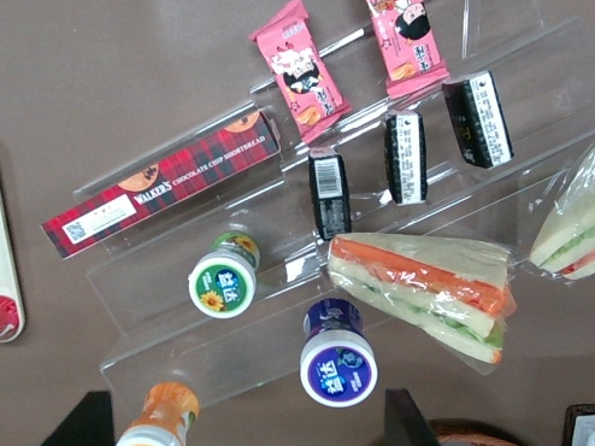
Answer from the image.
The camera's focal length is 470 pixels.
Give me the width of the long red tartan biscuit box seen at <246, 142>, please.
[A] 1.6in [B] 0.8in
[A] 1.6in

Longest visible extent of the long red tartan biscuit box seen at <246, 142>?
[A] 13.4in [B] 9.3in [C] 19.4in [D] 28.1in
[B] 9.3in

What's the distance to the long red tartan biscuit box seen at <246, 142> from the camera position?
[A] 3.4in [B] 7.4in [C] 16.2in
[C] 16.2in

